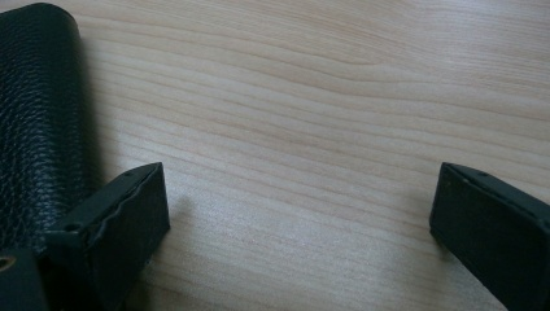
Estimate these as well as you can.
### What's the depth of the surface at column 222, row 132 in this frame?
It's 11.2 cm away.

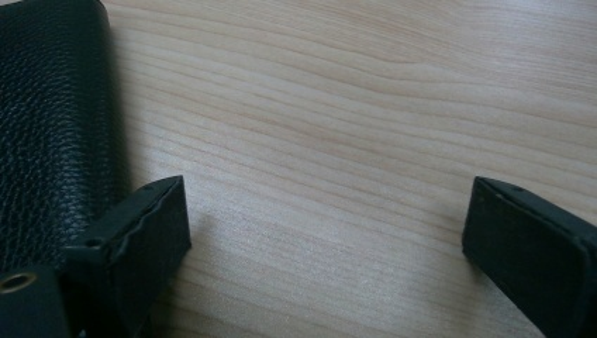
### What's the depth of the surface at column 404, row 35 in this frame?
It's 14.0 cm away.

